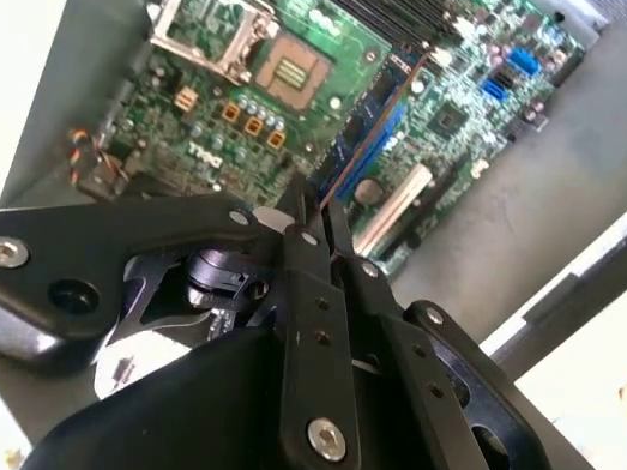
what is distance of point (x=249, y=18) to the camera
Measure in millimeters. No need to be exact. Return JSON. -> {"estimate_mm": 293}
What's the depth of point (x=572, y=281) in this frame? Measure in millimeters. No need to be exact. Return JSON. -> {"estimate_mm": 221}
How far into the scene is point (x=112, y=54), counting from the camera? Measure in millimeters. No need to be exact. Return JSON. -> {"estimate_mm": 261}
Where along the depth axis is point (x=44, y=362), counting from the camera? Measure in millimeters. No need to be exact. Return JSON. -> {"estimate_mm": 65}
